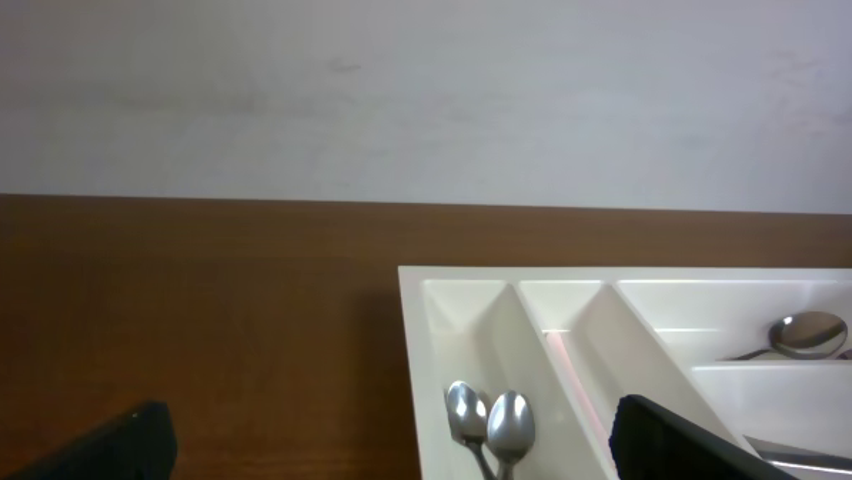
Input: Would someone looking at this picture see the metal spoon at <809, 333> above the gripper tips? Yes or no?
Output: yes
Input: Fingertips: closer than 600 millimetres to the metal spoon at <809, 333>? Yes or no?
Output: yes
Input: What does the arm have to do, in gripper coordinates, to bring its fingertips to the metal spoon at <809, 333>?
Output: 340 millimetres right, 150 millimetres down, 242 millimetres forward
